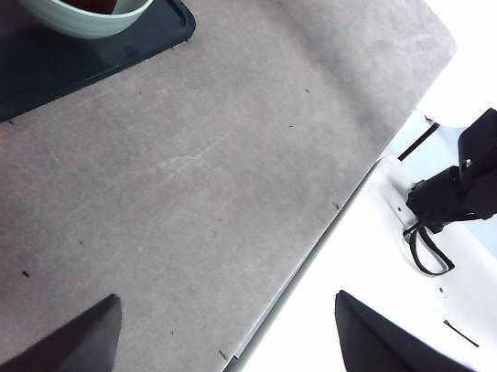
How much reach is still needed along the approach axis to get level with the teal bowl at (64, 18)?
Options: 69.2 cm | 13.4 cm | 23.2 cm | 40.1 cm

23.2 cm

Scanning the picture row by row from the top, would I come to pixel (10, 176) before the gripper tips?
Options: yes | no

yes

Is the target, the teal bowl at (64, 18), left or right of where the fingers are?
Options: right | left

left

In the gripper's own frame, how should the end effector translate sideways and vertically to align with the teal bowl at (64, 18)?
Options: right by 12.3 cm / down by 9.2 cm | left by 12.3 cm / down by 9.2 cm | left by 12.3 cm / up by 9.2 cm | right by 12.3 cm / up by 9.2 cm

left by 12.3 cm / up by 9.2 cm

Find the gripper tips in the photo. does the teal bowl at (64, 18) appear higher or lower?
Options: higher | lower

higher

